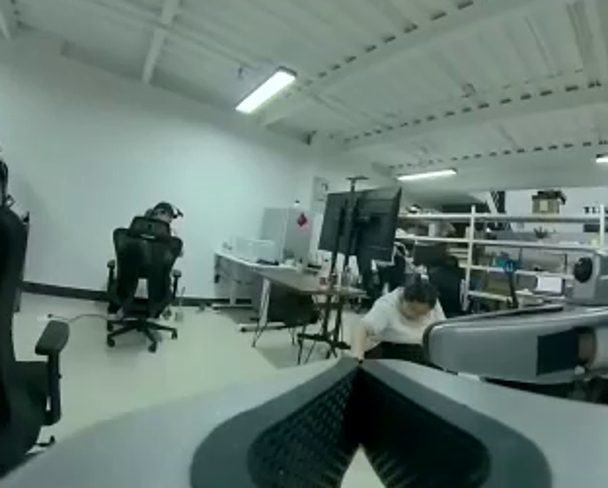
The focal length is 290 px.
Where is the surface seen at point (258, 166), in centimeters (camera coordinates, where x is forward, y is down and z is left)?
(422.6, -111.4, 68.4)

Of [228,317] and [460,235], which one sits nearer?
[228,317]

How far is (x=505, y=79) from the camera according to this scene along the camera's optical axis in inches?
85.44

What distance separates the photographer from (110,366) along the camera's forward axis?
1.864 metres

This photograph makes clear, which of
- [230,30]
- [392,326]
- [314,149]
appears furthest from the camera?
[314,149]

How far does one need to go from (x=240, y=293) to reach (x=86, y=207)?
88.65 inches

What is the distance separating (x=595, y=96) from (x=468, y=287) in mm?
3258

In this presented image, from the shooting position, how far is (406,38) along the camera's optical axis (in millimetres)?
1951

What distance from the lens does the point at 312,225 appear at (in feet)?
14.083

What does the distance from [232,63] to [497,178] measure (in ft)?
14.005

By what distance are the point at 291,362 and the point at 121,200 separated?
266.8 centimetres

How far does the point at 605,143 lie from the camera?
2.648m

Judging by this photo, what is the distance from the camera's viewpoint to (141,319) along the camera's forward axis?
2458mm

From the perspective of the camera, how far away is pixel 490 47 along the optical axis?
6.048 ft

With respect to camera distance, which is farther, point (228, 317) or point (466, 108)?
point (228, 317)

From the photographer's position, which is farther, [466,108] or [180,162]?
[180,162]

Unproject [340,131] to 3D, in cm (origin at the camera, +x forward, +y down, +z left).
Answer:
(445.7, -179.2, -54.7)

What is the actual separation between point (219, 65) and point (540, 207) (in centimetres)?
459.7

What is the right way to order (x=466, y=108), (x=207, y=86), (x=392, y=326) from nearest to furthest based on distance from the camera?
(x=392, y=326)
(x=466, y=108)
(x=207, y=86)

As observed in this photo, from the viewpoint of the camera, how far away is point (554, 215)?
10.214 ft

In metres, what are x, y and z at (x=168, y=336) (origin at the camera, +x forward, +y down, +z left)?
(2.654, 0.863, 1.264)

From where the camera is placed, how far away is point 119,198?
328.7cm

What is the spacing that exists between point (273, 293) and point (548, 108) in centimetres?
373.4
